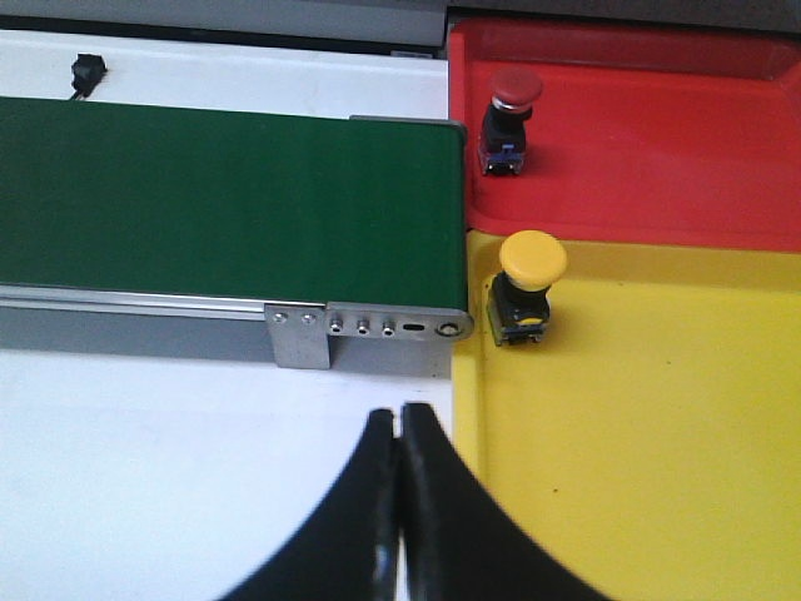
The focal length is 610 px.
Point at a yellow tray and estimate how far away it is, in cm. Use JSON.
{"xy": [635, 438], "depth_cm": 36.0}
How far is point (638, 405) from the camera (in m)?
0.372
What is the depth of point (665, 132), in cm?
51.6
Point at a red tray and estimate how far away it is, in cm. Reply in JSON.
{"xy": [663, 130], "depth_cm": 51.7}
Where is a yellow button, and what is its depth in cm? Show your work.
Location: (532, 256)
Endpoints: (508, 276), (557, 241)
Apparent size = √((557 - 508)² + (276 - 241)²) = 60 px
Physical size ≈ 3.5 cm
Depth = focal length × physical size / apparent size = 610 × 3.5 / 60 = 35.6 cm
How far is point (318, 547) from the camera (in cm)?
7.0
